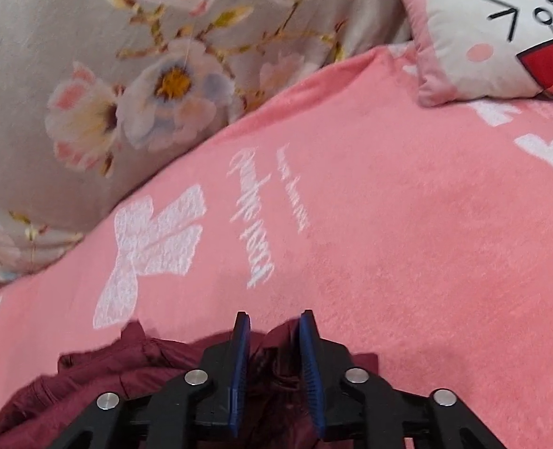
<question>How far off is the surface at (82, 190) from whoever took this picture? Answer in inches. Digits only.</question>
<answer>20.4</answer>
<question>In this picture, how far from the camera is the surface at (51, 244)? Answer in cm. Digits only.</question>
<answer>56.3</answer>
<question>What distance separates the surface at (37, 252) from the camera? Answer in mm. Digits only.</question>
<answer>552</answer>
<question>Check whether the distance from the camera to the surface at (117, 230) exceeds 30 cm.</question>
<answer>Yes.</answer>
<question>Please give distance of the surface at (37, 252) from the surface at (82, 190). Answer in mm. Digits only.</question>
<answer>238</answer>
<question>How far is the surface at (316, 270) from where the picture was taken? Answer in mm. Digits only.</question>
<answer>265</answer>
